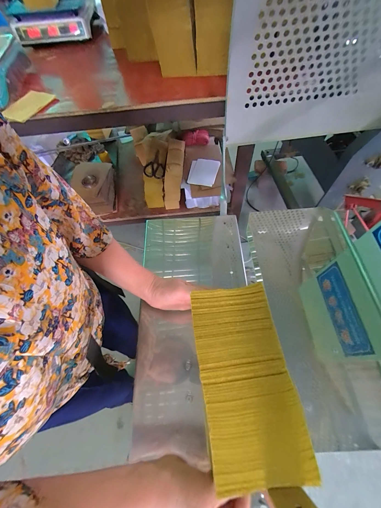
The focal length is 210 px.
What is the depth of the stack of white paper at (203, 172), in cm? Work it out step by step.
Edge pixels: (189, 170), (217, 174)
Physical size ≈ 13.1 cm
Apparent size = sqrt((217 - 189)^2 + (174 - 170)^2) = 28 px
Distance from the camera = focal length * physical size / apparent size = 210 * 13.1 / 28 = 98.2 cm
